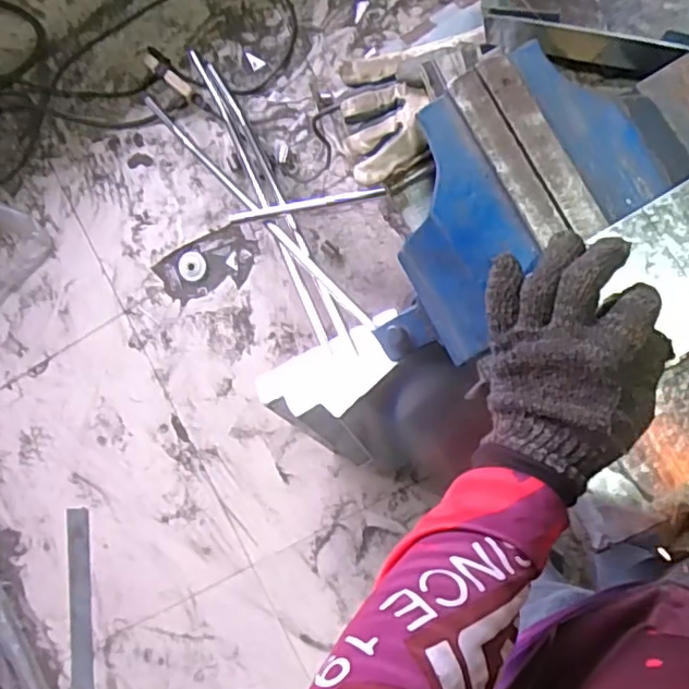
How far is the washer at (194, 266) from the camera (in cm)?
135.2
